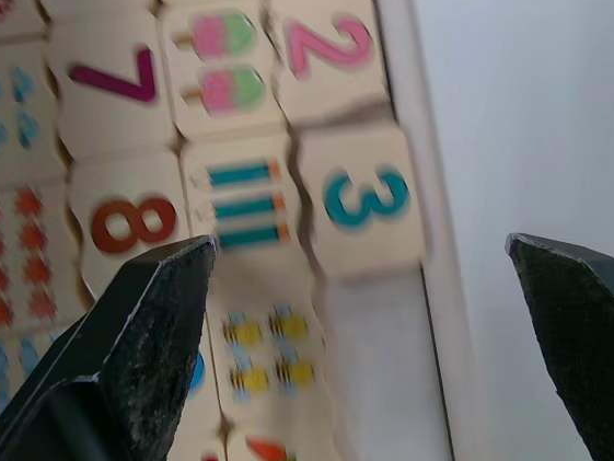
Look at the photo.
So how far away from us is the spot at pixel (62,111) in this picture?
0.107 metres
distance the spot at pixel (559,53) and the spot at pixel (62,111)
0.131 metres
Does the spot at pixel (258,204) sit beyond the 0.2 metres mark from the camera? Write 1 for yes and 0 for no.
0
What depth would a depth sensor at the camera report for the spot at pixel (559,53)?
0.112 metres
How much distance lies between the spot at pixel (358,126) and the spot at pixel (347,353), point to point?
0.057 metres
